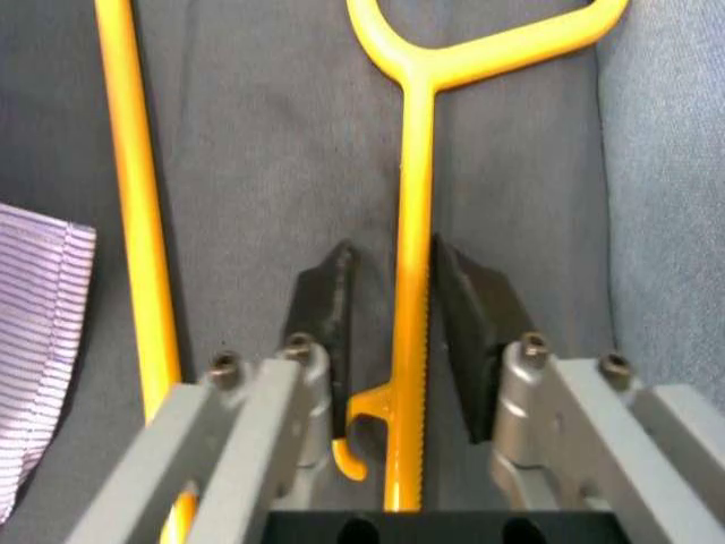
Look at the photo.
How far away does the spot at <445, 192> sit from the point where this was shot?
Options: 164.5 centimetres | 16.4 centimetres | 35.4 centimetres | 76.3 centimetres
16.4 centimetres
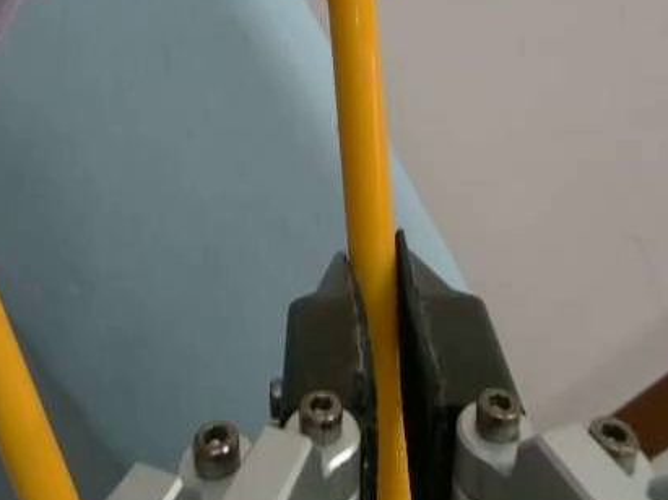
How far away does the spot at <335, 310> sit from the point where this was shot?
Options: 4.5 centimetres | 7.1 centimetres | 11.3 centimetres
11.3 centimetres
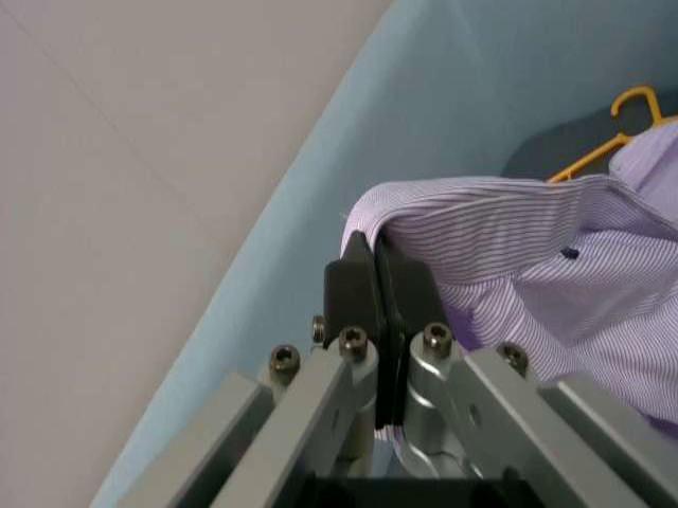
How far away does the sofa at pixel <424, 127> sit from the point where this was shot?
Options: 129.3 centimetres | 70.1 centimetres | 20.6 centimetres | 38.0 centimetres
70.1 centimetres
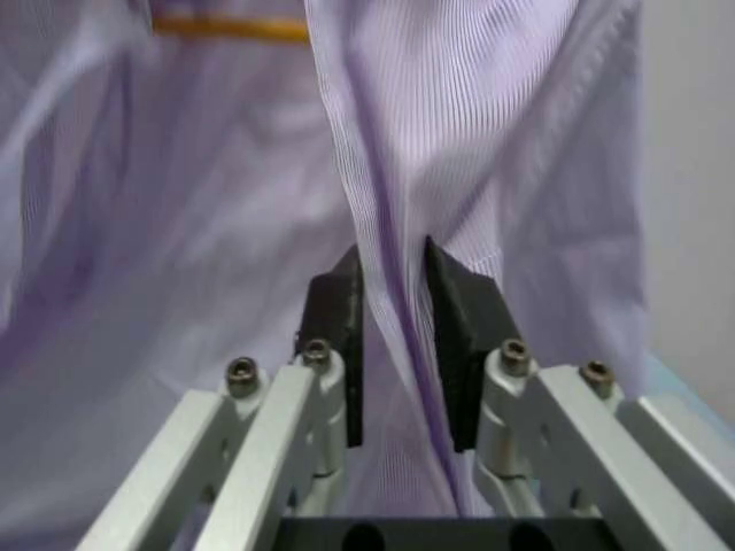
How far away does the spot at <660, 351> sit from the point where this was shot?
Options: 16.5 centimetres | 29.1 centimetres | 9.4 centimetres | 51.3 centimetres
51.3 centimetres
